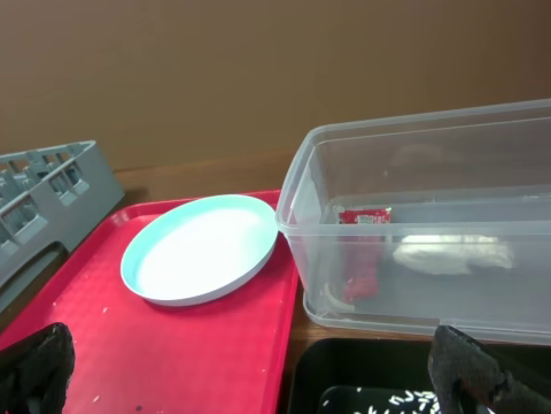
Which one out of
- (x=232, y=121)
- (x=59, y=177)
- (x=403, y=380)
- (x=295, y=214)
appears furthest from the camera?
(x=232, y=121)

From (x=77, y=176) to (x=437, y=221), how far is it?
474 mm

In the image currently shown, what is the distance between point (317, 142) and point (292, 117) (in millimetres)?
224

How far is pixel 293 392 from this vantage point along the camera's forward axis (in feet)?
0.733

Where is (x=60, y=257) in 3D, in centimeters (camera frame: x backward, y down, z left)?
(-47.6, 6.7, 28.7)

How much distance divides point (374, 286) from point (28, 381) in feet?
0.787

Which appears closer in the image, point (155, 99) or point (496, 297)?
point (496, 297)

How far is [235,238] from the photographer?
42.8 cm

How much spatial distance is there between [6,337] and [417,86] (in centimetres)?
59.1

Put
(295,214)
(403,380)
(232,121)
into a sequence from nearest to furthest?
(403,380) → (295,214) → (232,121)

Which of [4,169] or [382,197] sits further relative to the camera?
[4,169]

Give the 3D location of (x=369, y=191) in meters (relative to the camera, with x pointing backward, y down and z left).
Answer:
(-0.422, -0.017, -0.103)

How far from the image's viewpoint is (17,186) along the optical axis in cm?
58.3

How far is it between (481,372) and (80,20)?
0.682 meters

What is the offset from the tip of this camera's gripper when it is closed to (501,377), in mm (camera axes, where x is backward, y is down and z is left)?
(23, -3, -48)

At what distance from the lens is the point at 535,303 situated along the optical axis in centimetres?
24.7

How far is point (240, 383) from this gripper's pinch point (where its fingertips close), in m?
0.208

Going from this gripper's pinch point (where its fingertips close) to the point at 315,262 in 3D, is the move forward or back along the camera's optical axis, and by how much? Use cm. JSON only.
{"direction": "forward", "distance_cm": 19.0}

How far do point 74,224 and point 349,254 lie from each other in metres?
0.410

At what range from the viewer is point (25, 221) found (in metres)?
0.443

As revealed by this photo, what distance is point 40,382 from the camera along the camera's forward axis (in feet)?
0.254

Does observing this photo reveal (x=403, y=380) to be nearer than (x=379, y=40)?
Yes

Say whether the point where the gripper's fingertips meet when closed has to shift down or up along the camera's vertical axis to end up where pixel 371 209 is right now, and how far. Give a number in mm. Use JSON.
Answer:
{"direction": "up", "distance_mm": 31}

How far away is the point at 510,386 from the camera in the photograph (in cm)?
7.0

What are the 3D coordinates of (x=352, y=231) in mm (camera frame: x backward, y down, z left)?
(-244, 16, -49)

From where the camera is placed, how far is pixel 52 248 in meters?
0.469

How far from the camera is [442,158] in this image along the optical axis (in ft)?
1.250
